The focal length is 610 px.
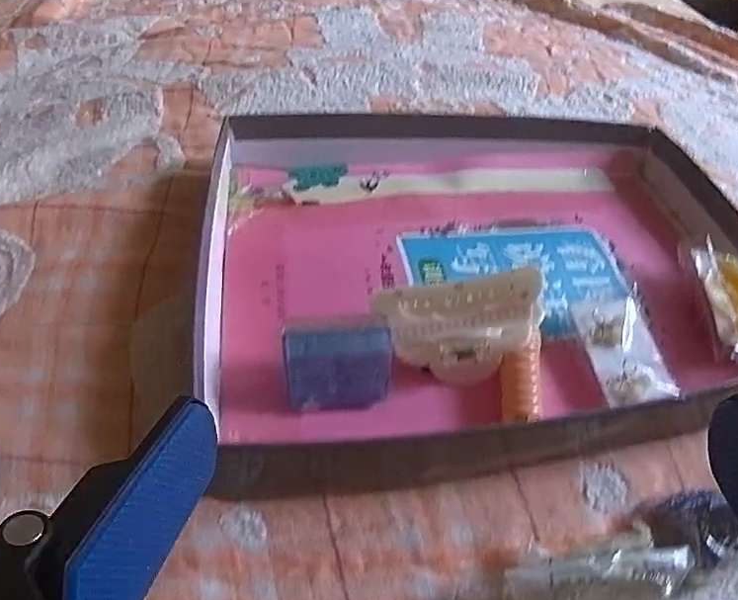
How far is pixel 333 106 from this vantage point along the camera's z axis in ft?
1.456

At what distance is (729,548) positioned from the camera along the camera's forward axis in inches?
7.72

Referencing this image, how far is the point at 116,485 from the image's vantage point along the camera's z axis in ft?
0.277

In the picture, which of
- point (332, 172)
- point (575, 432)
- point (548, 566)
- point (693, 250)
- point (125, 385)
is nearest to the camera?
point (548, 566)

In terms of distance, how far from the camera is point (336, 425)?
0.248 metres

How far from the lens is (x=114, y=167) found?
362 millimetres

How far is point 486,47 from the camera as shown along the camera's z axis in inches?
22.42

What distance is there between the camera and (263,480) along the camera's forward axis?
214 mm

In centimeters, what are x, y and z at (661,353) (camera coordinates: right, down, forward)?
(14.7, 3.0, 28.4)

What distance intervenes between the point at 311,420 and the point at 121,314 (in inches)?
4.34

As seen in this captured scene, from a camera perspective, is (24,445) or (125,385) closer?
(24,445)

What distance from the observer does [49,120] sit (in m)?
0.407

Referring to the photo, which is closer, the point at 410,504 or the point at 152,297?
the point at 410,504

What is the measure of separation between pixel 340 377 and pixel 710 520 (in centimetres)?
16.0

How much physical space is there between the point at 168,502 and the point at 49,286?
239 millimetres

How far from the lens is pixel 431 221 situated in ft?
1.147

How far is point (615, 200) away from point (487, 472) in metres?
0.233

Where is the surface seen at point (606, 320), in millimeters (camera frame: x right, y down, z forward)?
(114, 11, 278)

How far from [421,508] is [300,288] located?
0.126m

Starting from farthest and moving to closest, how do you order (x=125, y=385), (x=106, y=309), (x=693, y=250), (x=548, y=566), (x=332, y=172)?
(x=332, y=172) > (x=693, y=250) > (x=106, y=309) > (x=125, y=385) > (x=548, y=566)

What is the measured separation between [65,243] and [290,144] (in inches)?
5.93

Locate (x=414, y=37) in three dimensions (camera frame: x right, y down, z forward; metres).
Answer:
(0.041, -0.262, 0.569)

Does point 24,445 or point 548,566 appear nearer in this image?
point 548,566
